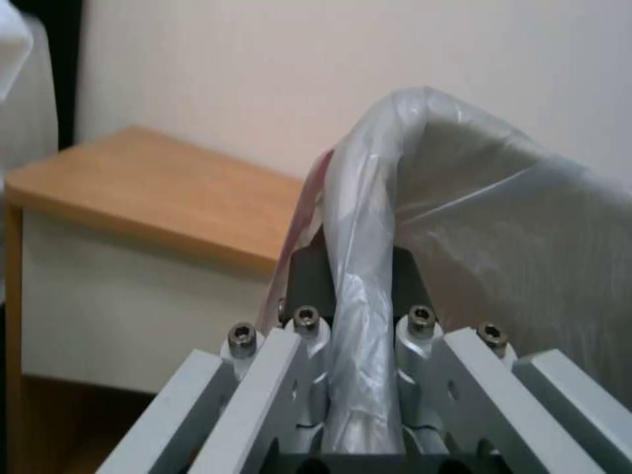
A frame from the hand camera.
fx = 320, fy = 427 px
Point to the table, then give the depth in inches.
(151, 191), 14 in

